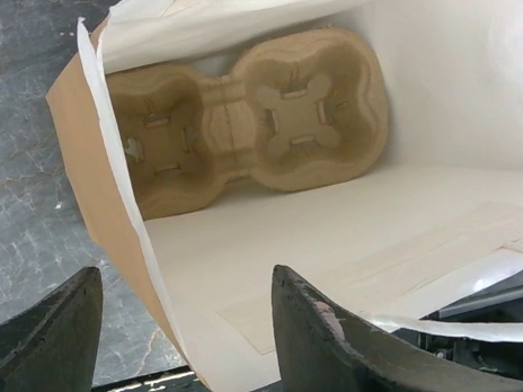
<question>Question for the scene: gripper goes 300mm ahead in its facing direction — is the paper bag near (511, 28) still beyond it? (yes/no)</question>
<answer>No</answer>
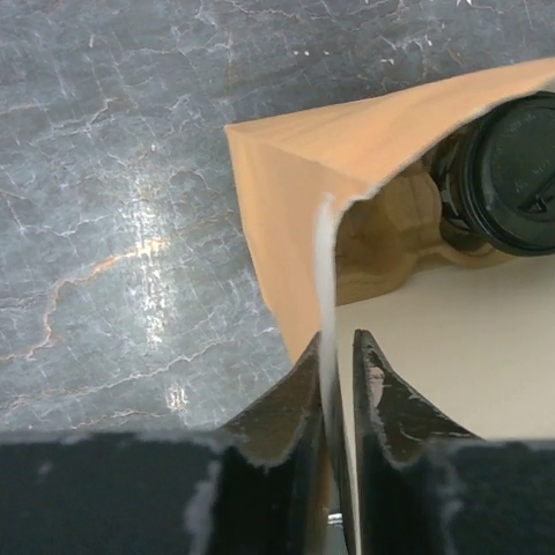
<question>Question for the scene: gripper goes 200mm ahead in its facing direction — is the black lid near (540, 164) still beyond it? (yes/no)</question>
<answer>No</answer>
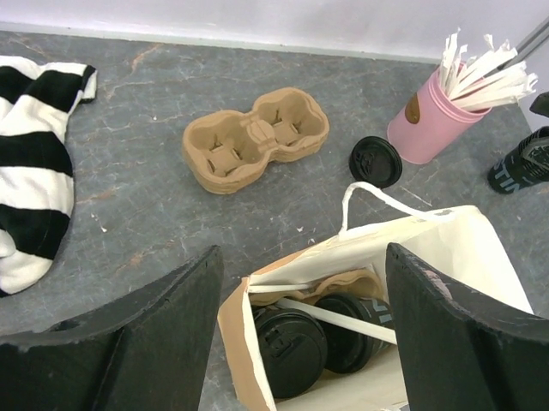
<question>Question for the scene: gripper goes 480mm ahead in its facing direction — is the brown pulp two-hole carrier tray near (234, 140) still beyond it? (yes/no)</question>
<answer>No</answer>
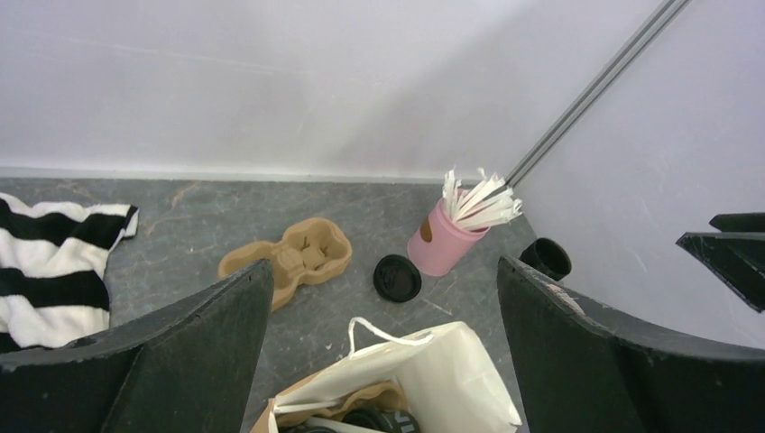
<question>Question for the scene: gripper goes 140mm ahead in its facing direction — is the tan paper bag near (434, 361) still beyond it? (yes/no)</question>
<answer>No</answer>
